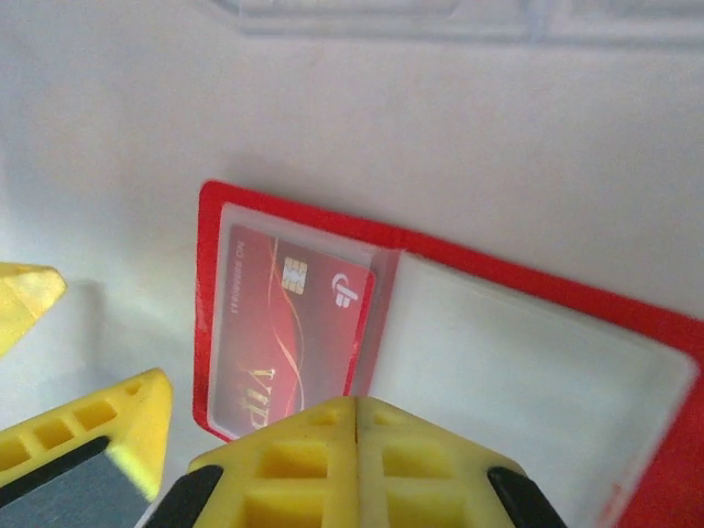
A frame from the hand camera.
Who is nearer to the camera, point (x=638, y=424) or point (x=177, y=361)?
point (x=638, y=424)
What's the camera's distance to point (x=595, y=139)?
99 mm
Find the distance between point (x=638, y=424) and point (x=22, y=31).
314 mm
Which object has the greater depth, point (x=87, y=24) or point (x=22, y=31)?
point (x=22, y=31)
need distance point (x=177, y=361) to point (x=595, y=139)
191 mm
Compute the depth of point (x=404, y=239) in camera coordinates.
128 mm
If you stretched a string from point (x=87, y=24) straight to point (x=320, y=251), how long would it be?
162 mm
